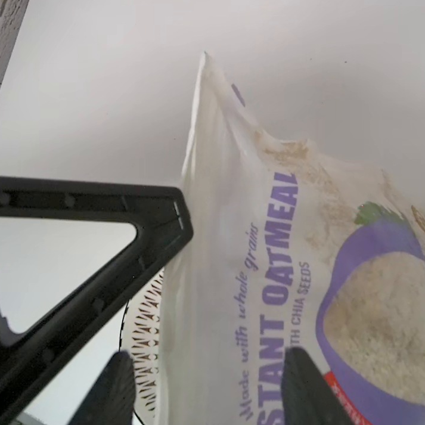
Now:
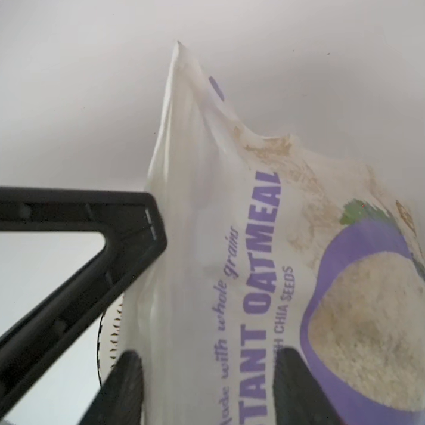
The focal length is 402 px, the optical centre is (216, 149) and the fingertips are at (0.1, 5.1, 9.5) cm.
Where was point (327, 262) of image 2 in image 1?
[342, 259]
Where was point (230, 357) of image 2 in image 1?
[250, 344]
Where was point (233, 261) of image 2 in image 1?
[253, 255]
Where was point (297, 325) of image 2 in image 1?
[313, 317]
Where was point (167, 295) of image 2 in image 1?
[193, 283]
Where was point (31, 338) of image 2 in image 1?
[72, 316]
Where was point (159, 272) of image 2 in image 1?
[185, 261]
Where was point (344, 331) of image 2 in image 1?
[357, 326]
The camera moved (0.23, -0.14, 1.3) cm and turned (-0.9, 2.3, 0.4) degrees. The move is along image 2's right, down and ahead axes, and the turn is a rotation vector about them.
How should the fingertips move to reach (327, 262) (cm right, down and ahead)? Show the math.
Same point in image 1: (342, 259)
Lens distortion: small
Without the rotation = (342, 259) rotated by (0.9, -2.3, -0.4) degrees = (325, 250)
Parallax in y = 250 - 262 = -12 px
Pixels from centre = 250 - 149 = 101 px
Depth = (focal length × move down - pixels from centre × move ahead) / parallax = (402 × (-0.14) - 101 × 1.3) / (-12) = (-56.28 - 131.3) / (-12) = -187.58 / (-12) = 15.6 cm
Right of the camera ≈ 4.3 cm
Down from the camera ≈ 4.1 cm
Offset = (right, down, depth) - fingertips = (4.3, 4.1, 15.6) - (0.1, 5.1, 9.5) = (4.2, -1.0, 6.1) cm
Is that point where the fingertips would close? no
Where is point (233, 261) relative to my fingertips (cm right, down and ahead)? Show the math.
Same point in image 1: (253, 255)
Lens distortion: small, but non-square pixels can throw off triangulation
Depth ≈ 13.0 cm
Right of the camera ≈ 0.6 cm
Down from the camera ≈ 3.4 cm
Offset = (right, down, depth) - fingertips = (0.6, 3.4, 13.0) - (0.1, 5.1, 9.5) = (0.5, -1.7, 3.5) cm
Is that point where the fingertips would close? no
